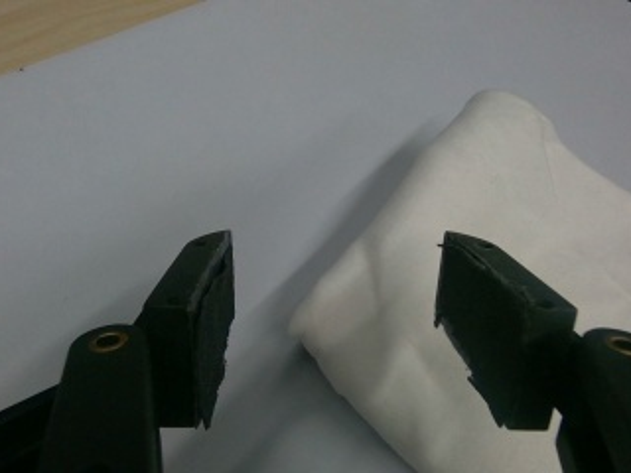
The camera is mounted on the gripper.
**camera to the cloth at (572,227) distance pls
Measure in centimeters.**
It's 15.3 cm away.

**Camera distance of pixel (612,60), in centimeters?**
Roughly 29.2 cm.

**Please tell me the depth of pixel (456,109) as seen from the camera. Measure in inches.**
9.0 in or so.

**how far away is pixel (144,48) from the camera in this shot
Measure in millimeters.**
I'd say 208 mm.

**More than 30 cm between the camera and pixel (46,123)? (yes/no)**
no

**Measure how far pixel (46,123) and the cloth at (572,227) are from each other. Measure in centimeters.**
20.6 cm or so.

